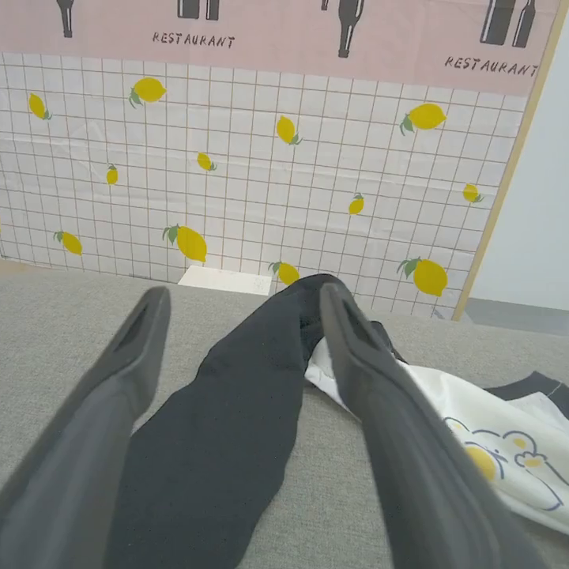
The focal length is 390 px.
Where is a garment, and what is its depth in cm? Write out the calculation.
Position in the image: (210, 447)
Endpoints: (162, 405), (294, 443)
Size in the image = √((294 − 162)² + (443 − 405)²) = 137 px
Physical size ≈ 10.0 cm
Distance from the camera = focal length × physical size ÷ size in the image = 390 × 10.0 ÷ 137 = 28.5 cm
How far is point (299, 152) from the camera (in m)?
0.858
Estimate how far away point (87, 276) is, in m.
0.505
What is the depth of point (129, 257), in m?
1.058
